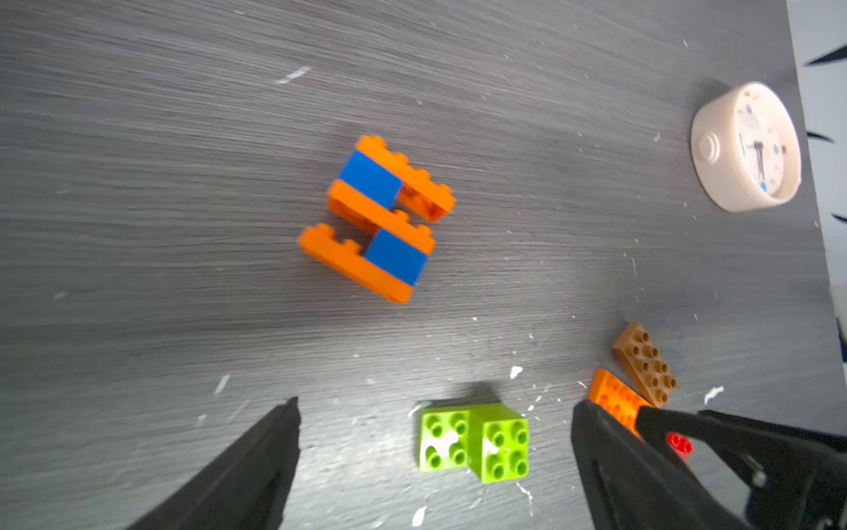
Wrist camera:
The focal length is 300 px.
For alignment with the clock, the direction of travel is right.
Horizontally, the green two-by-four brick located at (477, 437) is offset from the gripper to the right.
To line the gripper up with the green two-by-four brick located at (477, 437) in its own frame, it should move 30 mm to the right and 84 mm down.
